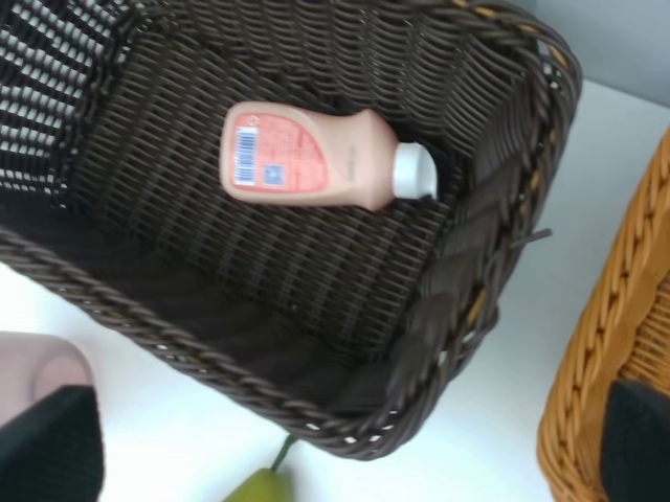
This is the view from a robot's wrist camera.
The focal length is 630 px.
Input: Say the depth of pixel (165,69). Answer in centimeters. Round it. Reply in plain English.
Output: Along the camera's viewing axis, pixel (165,69) is 38 cm out.
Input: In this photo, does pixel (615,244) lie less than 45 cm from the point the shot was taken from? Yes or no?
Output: Yes.
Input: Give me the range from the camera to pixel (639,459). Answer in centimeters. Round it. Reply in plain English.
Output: From where the picture was taken, pixel (639,459) is about 11 cm away.
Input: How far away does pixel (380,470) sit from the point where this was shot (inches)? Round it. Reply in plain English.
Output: Looking through the camera, pixel (380,470) is about 13 in away.
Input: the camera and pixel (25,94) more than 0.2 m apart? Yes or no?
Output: Yes.
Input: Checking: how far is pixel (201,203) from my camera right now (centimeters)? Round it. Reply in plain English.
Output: The depth of pixel (201,203) is 37 cm.
